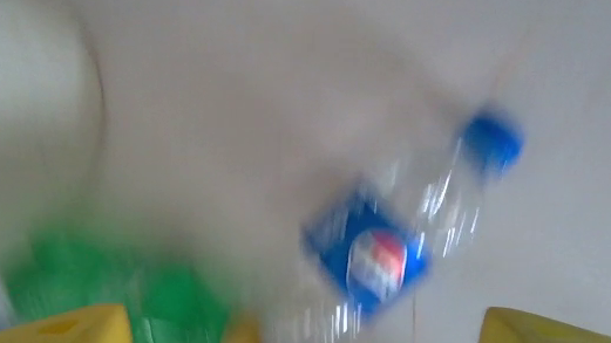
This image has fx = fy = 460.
1. If a divider were set up midway between the blue cap at (493, 141) and the green bottle at (182, 326), which compartment would the green bottle at (182, 326) end up in, from the camera's view: right or left?
left
2. If this photo is mirrored horizontally, which side of the green bottle at (182, 326) will the blue cap at (493, 141) be on, right or left?
left
